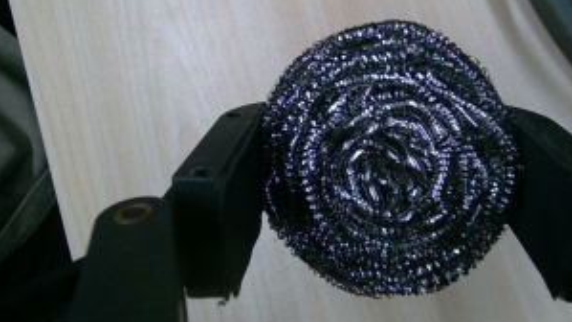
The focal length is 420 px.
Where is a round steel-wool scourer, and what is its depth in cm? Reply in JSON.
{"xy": [393, 152], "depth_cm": 7.0}
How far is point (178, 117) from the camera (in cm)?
19.3
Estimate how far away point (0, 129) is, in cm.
28.7
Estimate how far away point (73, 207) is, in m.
0.193
